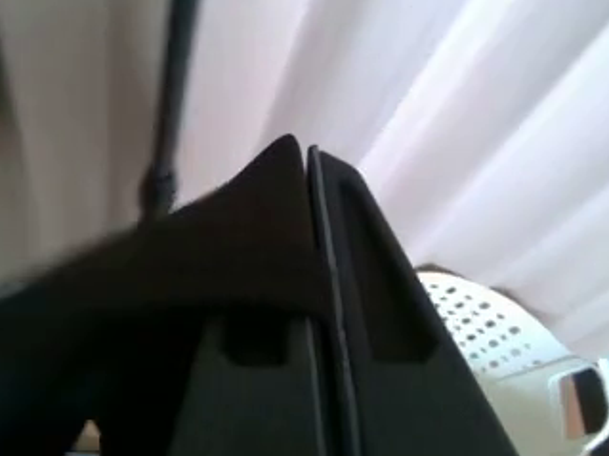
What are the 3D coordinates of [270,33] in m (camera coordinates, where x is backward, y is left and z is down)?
(-0.653, 0.037, -0.209)

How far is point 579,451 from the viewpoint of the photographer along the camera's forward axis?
1.07 m

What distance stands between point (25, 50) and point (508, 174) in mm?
605

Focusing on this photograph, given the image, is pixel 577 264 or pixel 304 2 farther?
pixel 577 264

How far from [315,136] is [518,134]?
23.7 cm

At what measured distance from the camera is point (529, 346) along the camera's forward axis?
118.7cm

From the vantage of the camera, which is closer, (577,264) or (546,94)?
(546,94)

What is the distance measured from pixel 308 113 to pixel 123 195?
1.151 feet

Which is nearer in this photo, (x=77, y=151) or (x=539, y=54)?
(x=539, y=54)

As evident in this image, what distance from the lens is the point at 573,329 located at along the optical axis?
130.1 centimetres

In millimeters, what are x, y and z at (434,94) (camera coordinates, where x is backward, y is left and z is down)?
(-677, -139, -146)

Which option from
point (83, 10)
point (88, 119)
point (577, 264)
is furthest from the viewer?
point (577, 264)

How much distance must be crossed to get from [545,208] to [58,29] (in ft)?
2.27

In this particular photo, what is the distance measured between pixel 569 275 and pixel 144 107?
0.78 m

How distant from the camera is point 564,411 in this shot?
1.16m

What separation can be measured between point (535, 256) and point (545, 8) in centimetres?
53.7

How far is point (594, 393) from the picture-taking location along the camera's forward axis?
1.32 meters

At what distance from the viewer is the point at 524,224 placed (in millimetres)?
960

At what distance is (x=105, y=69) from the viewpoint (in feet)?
2.36

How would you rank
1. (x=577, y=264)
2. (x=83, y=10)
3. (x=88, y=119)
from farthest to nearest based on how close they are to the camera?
(x=577, y=264) → (x=88, y=119) → (x=83, y=10)

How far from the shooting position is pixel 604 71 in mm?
674

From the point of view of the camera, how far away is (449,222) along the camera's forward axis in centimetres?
93.8

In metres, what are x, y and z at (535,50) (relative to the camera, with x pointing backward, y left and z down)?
(-0.638, -0.233, -0.181)
